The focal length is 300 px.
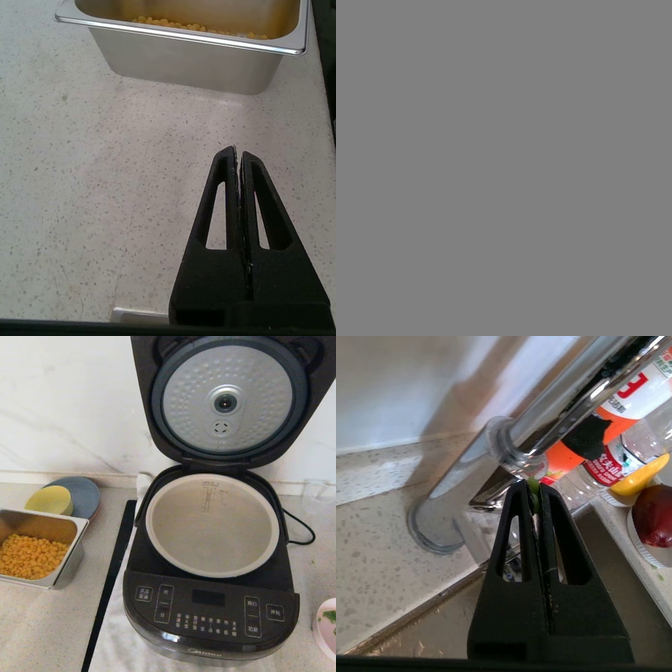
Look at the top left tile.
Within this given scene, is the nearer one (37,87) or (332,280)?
(332,280)

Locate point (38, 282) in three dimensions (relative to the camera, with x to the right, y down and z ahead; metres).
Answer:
(-0.105, 0.095, 0.261)

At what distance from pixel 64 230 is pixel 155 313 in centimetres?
10.9

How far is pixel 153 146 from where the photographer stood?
302 millimetres

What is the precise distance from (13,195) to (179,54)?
0.667 ft

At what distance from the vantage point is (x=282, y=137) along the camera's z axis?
29.1 centimetres

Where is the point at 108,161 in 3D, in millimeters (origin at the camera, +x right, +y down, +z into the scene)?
(-56, -6, 302)

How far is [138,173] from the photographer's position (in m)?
0.293

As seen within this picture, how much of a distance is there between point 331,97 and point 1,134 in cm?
34.5

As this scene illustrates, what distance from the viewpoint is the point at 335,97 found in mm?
302

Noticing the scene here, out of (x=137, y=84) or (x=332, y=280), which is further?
(x=137, y=84)

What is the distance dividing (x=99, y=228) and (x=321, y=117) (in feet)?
0.791

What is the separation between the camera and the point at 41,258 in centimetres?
27.1

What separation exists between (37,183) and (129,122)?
0.105 m

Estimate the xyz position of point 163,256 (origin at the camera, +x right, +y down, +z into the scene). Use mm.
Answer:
(-3, 74, 258)

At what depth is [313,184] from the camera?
269 millimetres

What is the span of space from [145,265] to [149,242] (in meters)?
0.019

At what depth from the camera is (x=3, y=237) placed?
28.4 centimetres

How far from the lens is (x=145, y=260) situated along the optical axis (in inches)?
10.17

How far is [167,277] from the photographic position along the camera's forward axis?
25.0cm
